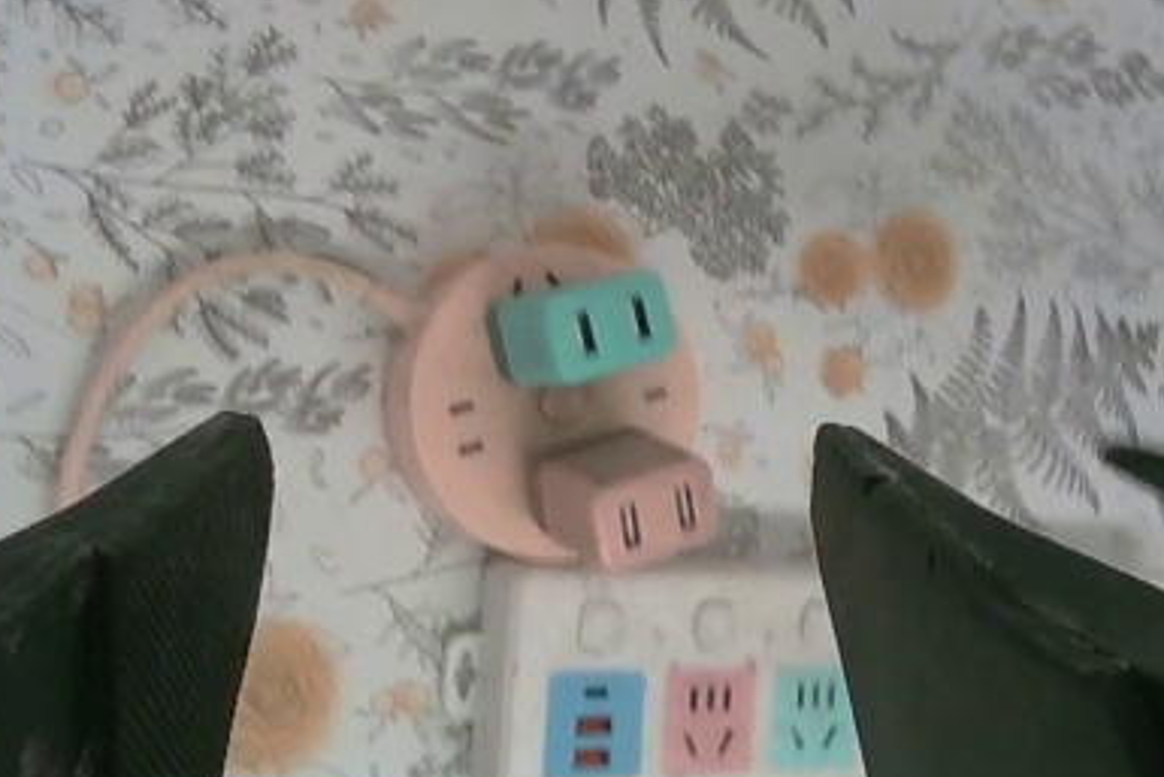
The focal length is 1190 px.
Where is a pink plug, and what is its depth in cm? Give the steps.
Position in the image: (630, 494)
Edges: (541, 520), (711, 477)
Apparent span = √((711 − 541)² + (520 − 477)²) = 175 px
Actual span ≈ 5.2 cm
Distance from the camera = focal length × actual span / apparent span = 1190 × 5.2 / 175 = 35.4 cm
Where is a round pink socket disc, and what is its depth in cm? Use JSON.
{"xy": [464, 427], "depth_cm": 36.5}
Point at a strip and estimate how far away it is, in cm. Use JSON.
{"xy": [615, 624], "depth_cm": 38.0}
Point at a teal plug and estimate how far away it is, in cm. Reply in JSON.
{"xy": [578, 328], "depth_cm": 33.4}
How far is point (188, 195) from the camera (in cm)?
36.7
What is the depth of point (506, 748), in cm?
36.3
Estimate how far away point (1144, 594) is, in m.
0.090
